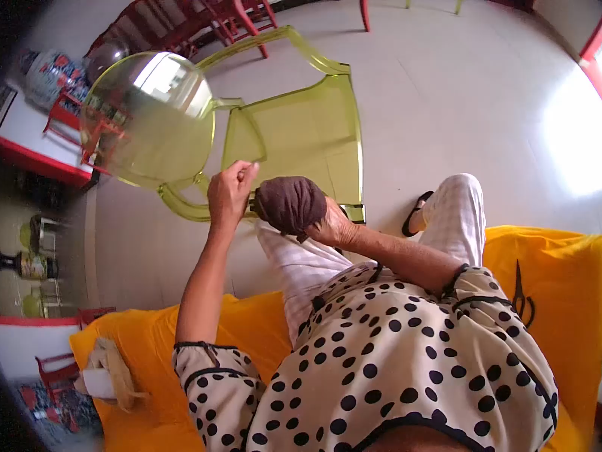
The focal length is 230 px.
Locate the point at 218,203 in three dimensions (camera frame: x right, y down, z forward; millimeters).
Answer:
(-136, -36, 361)

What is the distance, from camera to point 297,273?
53.4 cm

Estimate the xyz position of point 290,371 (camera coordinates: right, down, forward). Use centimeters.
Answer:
(-1.7, 17.6, 24.1)

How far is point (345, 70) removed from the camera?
0.60 metres

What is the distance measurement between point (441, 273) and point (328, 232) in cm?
19.0

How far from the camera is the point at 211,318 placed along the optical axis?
1.068 ft

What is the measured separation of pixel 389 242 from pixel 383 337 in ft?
0.59

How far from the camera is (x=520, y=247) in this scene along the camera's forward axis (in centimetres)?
36.4

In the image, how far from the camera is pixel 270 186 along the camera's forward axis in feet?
1.18

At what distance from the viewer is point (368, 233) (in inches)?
14.68

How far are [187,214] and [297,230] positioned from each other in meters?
0.25

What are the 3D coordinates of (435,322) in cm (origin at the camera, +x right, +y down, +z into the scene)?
(14.6, 10.8, 20.8)

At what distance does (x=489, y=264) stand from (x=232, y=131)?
2.810 feet

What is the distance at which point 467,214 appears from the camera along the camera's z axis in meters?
0.43

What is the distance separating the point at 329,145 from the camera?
1.12 meters

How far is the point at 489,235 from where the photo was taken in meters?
0.44

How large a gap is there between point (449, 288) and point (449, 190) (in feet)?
1.00

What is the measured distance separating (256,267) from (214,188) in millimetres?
907
